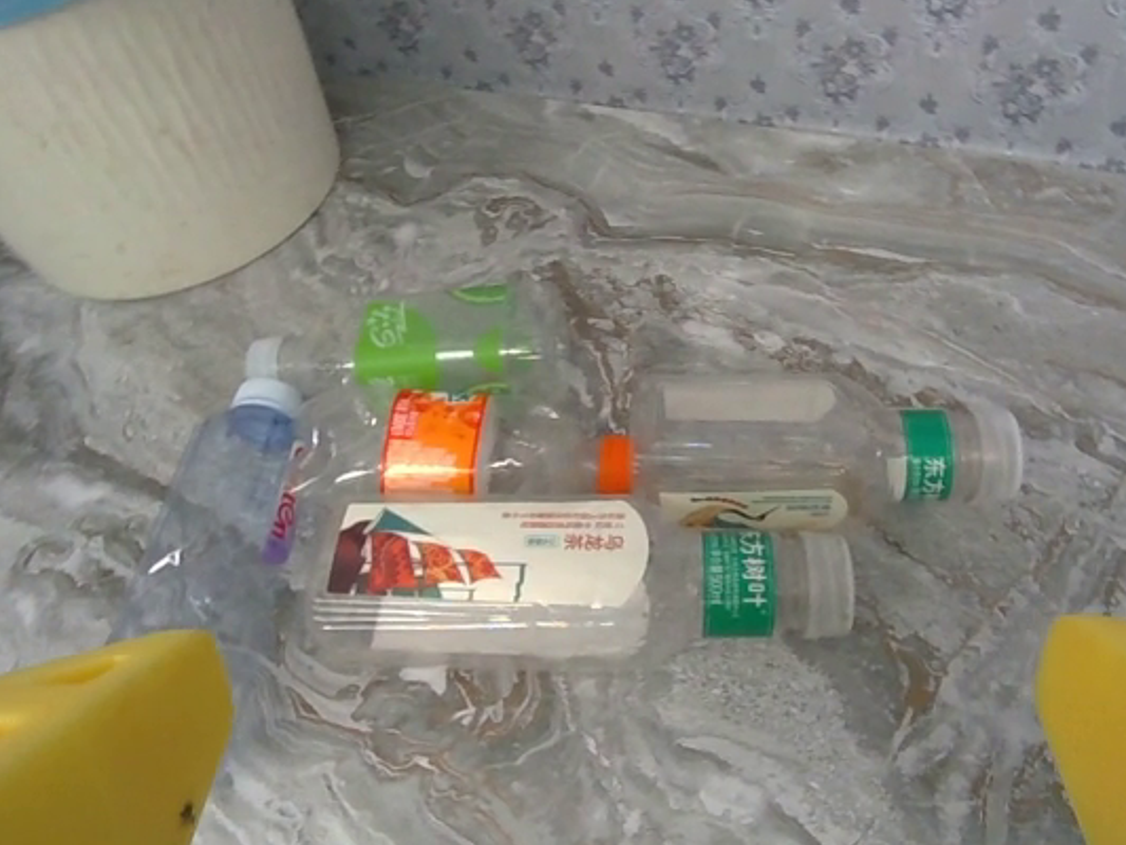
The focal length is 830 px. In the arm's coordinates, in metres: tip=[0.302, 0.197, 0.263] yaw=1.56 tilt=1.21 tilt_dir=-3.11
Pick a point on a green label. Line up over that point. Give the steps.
Green label: pixel (740, 562)
Where the gripper would land: below the picture
Error right in the picture ≈ 0.022 m
Error up in the picture ≈ 0.117 m
Picture right, in the arm's axes = (cos(yaw), sin(yaw)) = (cos(1.56), sin(1.56)) = (0.011, 1.000)
Picture up, in the arm's axes = (-sin(yaw), cos(yaw)) = (-1.000, 0.011)
Move = error right · picture right + error up · picture up = 0.022 · (0.011, 1.000) + 0.117 · (-1.000, 0.011) = (-0.117, 0.023) m
Target = tip + move = (0.302, 0.197) + (-0.117, 0.023) = (0.185, 0.220) m
Distance to move = √((-0.117)² + 0.023²) = 0.119 m
Lined up before the move (within 0.02 m)? 0.119 ≥ 0.02, so no
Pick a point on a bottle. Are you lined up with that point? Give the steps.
Bottle: pixel (552, 581)
Where the gripper would land: below the picture
Error right in the picture ≈ -0.047 m
Error up in the picture ≈ 0.107 m
Picture right, in the arm's axes = (cos(yaw), sin(yaw)) = (cos(1.56), sin(1.56)) = (0.011, 1.000)
Picture up, in the arm's axes = (-sin(yaw), cos(yaw)) = (-1.000, 0.011)
Move = error right · picture right + error up · picture up = -0.047 · (0.011, 1.000) + 0.107 · (-1.000, 0.011) = (-0.108, -0.046) m
Target = tip + move = (0.302, 0.197) + (-0.108, -0.046) = (0.194, 0.151) m
Distance to move = √((-0.108)² + (-0.046)²) = 0.117 m
Lined up (within 0.02 m)? 0.117 ≥ 0.02, so no
